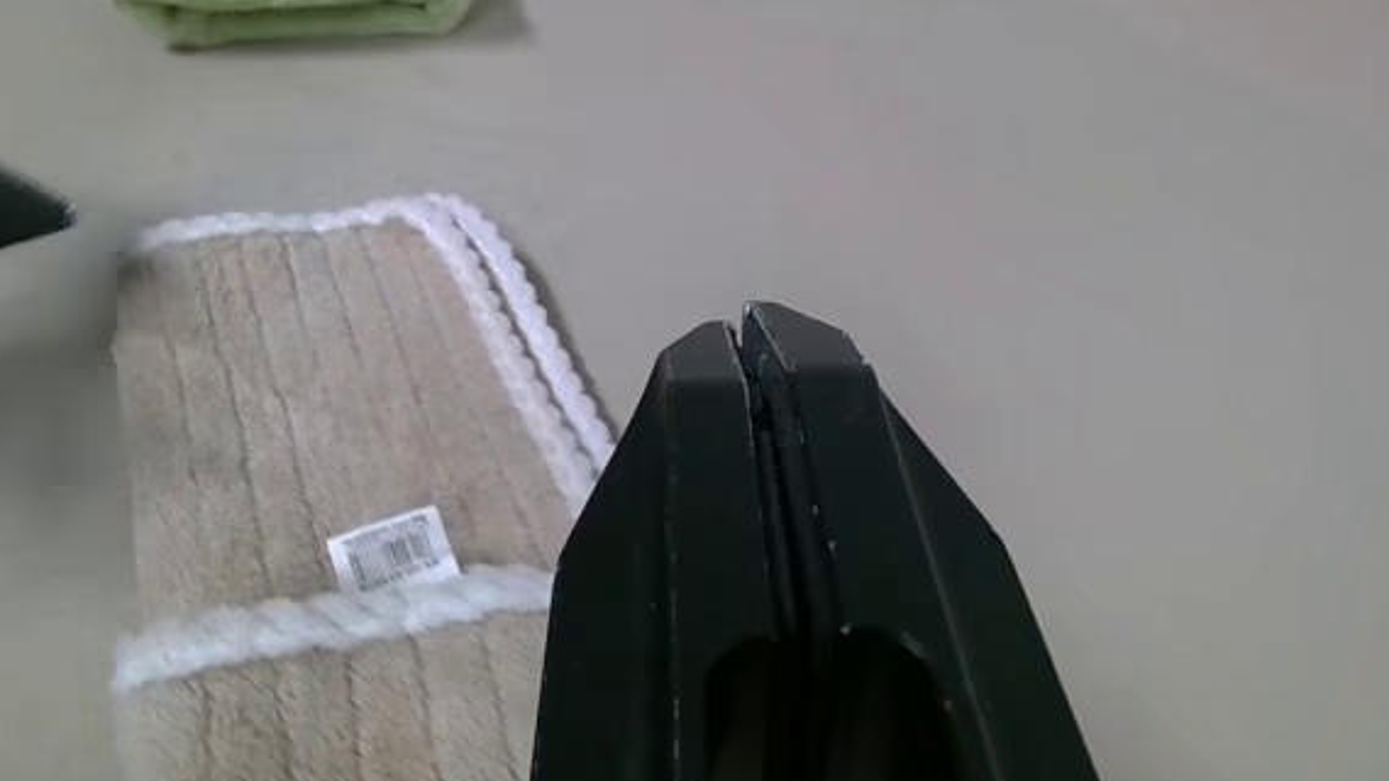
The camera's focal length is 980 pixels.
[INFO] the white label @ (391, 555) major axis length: 1.0in.
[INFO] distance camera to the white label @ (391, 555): 8.4in.
